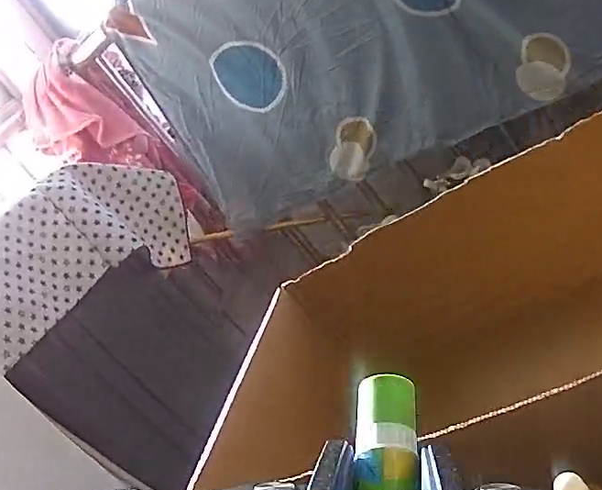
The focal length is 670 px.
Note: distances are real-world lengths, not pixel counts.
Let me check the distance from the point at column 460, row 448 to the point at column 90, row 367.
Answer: About 1.12 m.
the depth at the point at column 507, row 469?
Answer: 0.26 m or so.
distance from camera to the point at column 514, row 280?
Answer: 0.44 m.
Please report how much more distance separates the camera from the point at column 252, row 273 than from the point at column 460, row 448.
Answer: The point at column 252, row 273 is farther by 1.85 m.
